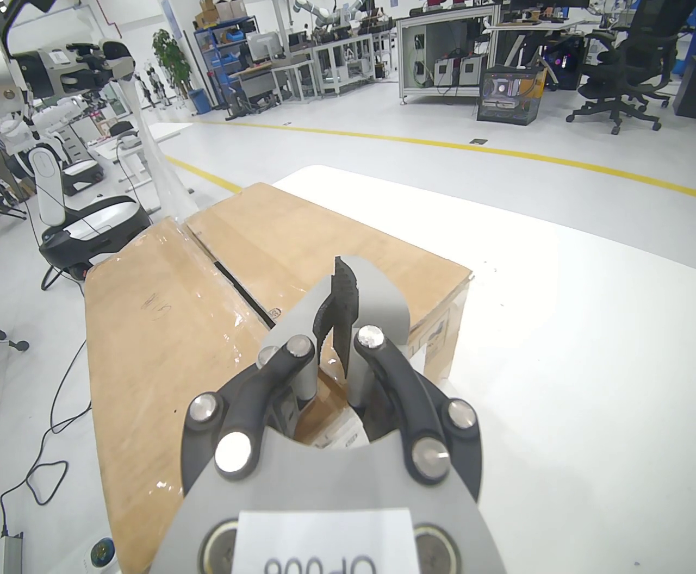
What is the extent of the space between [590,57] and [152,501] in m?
4.528

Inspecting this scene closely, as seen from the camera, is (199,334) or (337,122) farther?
(337,122)

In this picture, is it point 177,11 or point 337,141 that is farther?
point 177,11

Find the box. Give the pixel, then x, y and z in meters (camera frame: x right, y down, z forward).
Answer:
(163, 337), at (-0.125, 0.042, 0.189)

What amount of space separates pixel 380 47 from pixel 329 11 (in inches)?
42.31

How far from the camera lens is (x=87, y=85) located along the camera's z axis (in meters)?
0.319

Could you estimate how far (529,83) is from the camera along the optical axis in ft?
6.759

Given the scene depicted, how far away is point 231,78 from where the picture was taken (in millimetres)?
4534

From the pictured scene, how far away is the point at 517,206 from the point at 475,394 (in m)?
1.592

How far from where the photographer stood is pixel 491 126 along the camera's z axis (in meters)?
2.303

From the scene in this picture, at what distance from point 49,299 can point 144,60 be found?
19.845 feet

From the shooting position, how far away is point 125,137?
60.06 inches

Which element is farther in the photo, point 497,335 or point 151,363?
point 497,335

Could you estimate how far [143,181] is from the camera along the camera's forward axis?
9.942 feet

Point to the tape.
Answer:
[163, 174]

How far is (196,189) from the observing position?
8.353 ft

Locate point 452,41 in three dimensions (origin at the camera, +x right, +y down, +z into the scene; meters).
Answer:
(1.387, -2.820, 2.843)

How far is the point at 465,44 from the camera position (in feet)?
9.387

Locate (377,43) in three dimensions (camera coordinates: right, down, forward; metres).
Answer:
(0.752, -4.233, 4.414)
